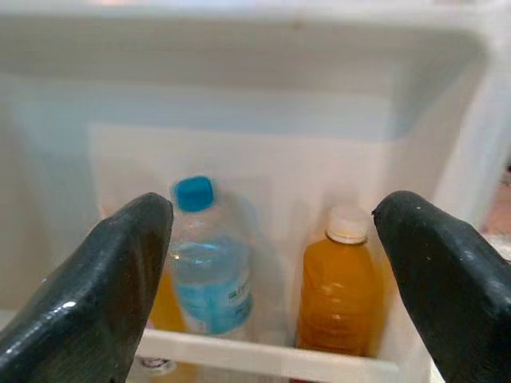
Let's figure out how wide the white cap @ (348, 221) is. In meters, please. 0.027
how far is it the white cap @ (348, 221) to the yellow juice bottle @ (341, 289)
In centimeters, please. 4.8
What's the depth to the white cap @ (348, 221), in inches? 8.7
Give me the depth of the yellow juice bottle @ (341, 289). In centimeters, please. 22.3
